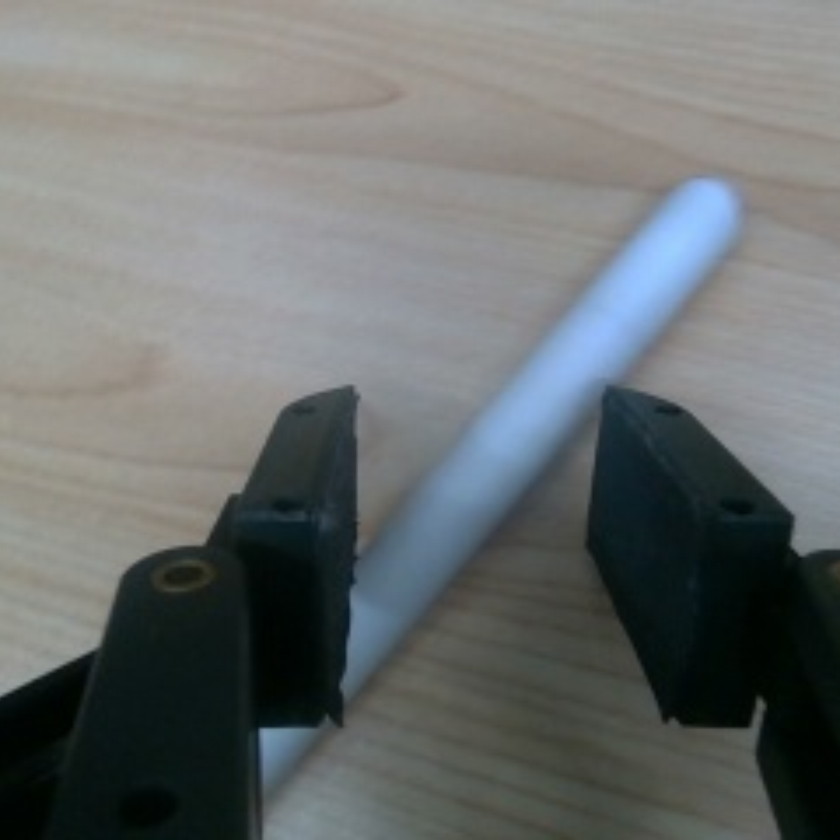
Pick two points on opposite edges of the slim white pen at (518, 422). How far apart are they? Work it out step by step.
Actual size: about 1.1 cm
Edges: (495, 403), (554, 453)
Size in pixels = sqrt((554 - 495)^2 + (453 - 403)^2) = 77 px
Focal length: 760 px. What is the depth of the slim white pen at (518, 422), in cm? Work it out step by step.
Distance = focal length * actual size / size in pixels = 760 * 1.1 / 77 = 10.9 cm
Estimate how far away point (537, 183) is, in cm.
13.1
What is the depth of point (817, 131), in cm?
12.6
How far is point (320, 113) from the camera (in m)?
0.142
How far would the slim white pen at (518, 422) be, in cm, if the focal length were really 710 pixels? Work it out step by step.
Distance = focal length * actual size / size in pixels = 710 * 1.1 / 77 = 10.1 cm
